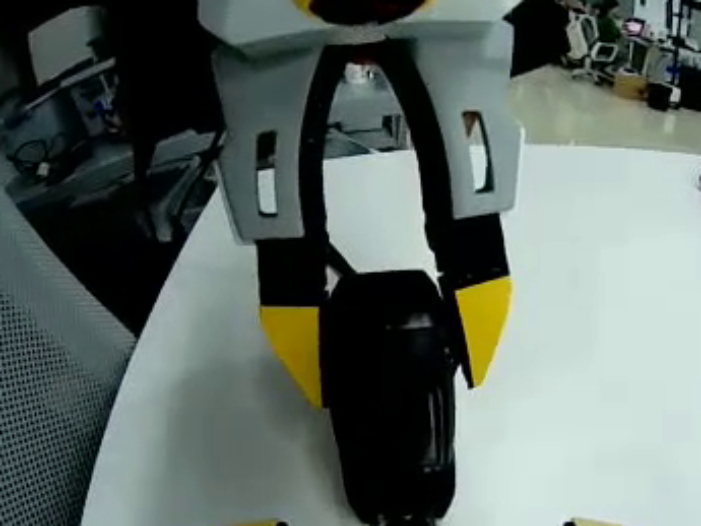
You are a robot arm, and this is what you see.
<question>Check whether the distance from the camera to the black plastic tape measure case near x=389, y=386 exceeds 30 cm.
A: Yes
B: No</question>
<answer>B: No</answer>
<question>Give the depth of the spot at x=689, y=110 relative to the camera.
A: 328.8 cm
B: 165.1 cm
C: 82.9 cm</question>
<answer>A: 328.8 cm</answer>
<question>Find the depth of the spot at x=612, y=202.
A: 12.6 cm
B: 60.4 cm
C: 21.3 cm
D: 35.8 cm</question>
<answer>D: 35.8 cm</answer>
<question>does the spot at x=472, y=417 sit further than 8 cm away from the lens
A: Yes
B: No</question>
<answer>A: Yes</answer>
